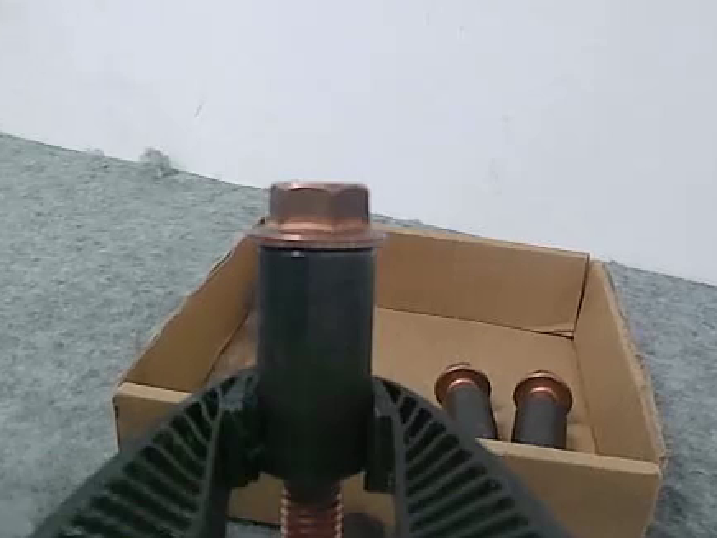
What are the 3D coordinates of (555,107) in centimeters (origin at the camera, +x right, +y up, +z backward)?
(11.6, 9.5, -43.9)

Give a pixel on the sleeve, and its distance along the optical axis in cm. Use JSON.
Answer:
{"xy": [313, 354], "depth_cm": 11.1}

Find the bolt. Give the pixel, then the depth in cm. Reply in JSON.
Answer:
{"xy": [316, 209], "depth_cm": 11.2}

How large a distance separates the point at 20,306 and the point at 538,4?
0.32 m

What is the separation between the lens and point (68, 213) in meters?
0.45

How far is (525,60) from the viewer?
1.423 ft

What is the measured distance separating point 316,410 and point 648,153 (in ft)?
1.22

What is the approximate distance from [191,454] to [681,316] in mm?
346

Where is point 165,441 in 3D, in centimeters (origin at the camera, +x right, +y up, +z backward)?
(-2.6, -2.3, -10.0)

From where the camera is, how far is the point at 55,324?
0.33m

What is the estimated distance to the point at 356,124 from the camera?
487 millimetres

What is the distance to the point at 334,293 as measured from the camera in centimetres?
11.0

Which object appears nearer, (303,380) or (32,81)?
(303,380)

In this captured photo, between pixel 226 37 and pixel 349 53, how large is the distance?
8.9 cm

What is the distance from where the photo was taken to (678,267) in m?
0.45

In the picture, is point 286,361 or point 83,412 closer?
point 286,361

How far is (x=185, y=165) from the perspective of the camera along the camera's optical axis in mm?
545

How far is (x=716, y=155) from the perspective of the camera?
1.372 ft

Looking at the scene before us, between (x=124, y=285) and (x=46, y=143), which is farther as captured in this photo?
(x=46, y=143)
